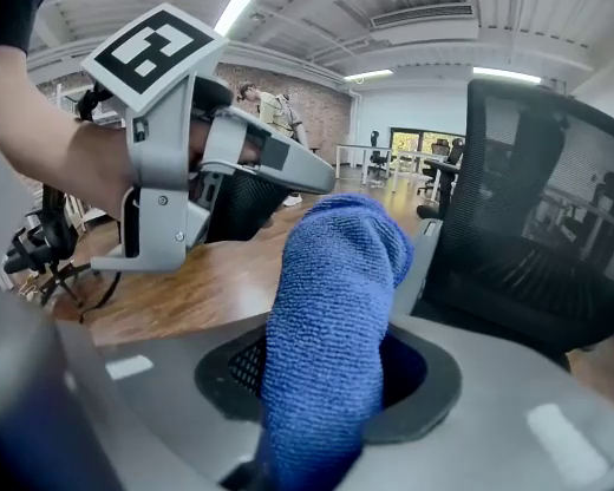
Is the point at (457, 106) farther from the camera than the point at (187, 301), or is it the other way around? When the point at (457, 106) and the point at (187, 301) are compared by camera distance, the farther is the point at (457, 106).
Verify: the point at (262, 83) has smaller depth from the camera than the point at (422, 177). yep
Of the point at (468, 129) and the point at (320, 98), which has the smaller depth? Of the point at (468, 129) and the point at (320, 98), the one in front from the camera's view is the point at (468, 129).
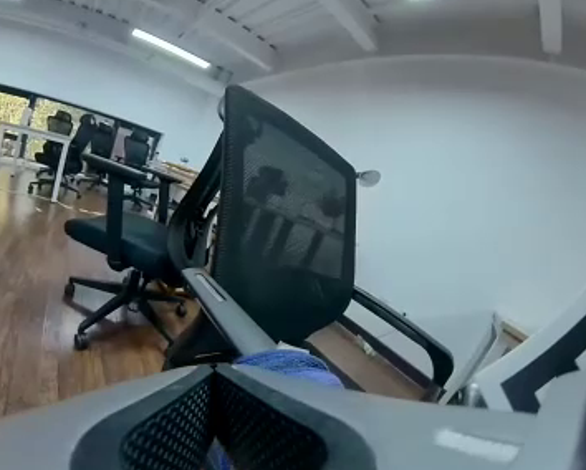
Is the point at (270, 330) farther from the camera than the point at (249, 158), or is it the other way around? When the point at (270, 330) and the point at (249, 158) are compared by camera distance, the farther is the point at (270, 330).
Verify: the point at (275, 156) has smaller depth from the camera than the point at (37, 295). yep
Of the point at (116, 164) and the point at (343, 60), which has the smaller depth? Of the point at (116, 164) and the point at (343, 60), the one in front from the camera's view is the point at (116, 164).
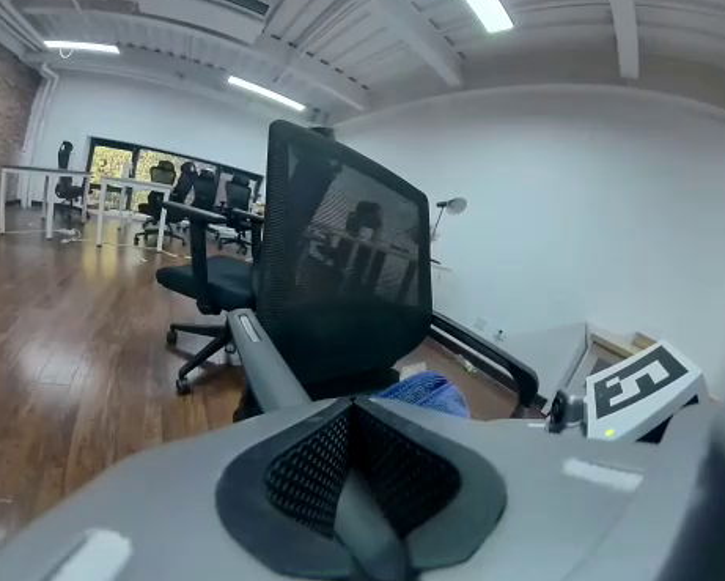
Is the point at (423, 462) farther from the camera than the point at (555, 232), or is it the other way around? When the point at (423, 462) and the point at (555, 232) are compared by camera distance, the farther is the point at (555, 232).
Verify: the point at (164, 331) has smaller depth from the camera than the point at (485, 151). yep
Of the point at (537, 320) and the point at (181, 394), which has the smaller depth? Of the point at (537, 320) and the point at (181, 394), the one in front from the camera's view is the point at (181, 394).
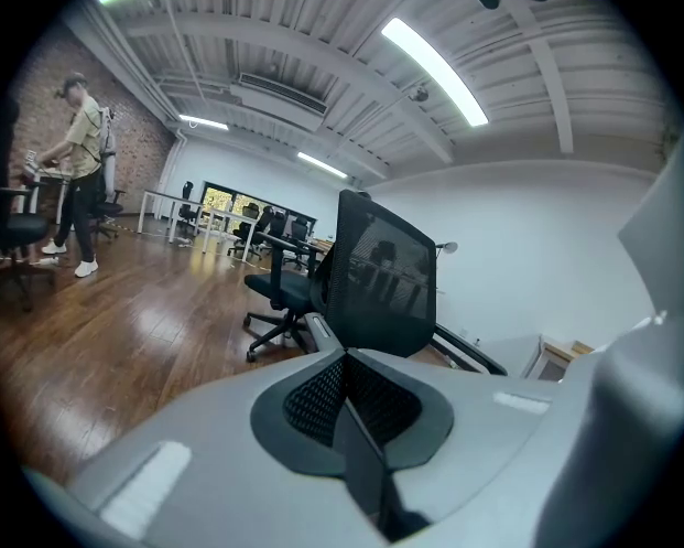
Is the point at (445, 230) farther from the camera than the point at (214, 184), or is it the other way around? When the point at (445, 230) and the point at (214, 184) are compared by camera distance, the farther is the point at (214, 184).
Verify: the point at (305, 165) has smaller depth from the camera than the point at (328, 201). yep
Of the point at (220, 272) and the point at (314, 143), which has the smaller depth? Of the point at (220, 272) and the point at (314, 143), the one in front from the camera's view is the point at (220, 272).
